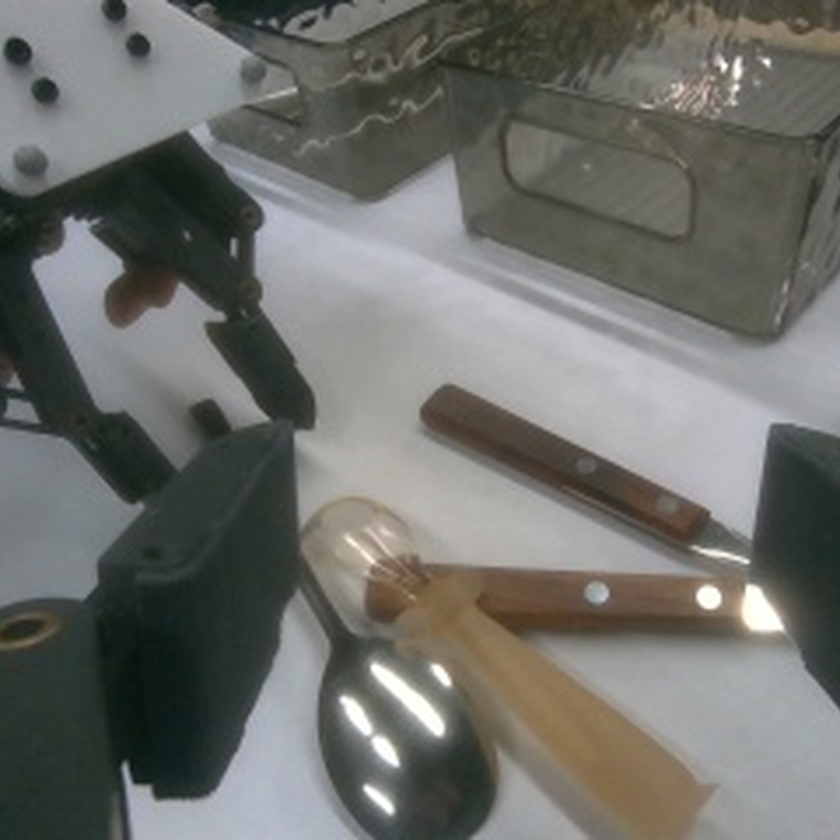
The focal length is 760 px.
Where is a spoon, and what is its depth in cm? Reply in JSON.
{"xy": [404, 743], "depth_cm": 17.3}
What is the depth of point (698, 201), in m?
0.247
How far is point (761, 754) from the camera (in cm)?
17.2
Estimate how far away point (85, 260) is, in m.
0.372
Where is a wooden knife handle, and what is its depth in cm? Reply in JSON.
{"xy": [467, 418], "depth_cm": 24.7}
